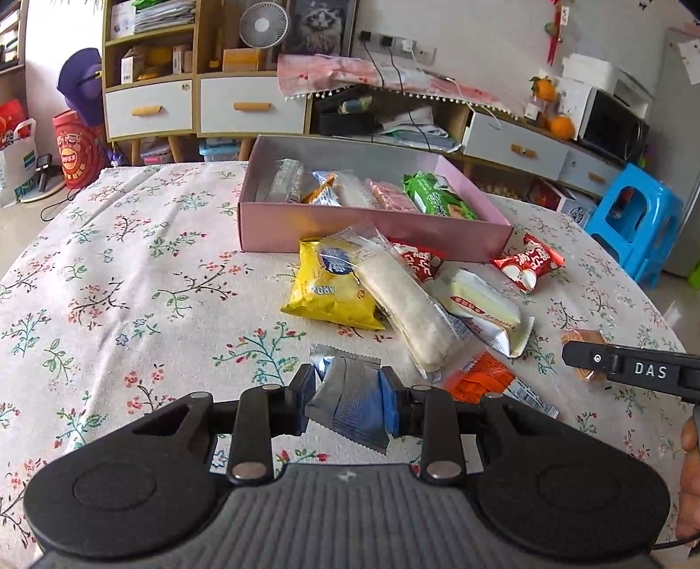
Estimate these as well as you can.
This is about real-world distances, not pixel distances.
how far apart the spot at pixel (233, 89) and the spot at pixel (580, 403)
1139 millimeters
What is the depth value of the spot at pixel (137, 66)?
799 millimeters
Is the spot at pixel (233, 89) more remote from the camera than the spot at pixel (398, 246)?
yes
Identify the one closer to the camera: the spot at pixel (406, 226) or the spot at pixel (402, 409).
the spot at pixel (402, 409)
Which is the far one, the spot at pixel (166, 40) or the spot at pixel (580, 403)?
the spot at pixel (166, 40)
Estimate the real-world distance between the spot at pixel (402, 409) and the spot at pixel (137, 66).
1333 millimeters
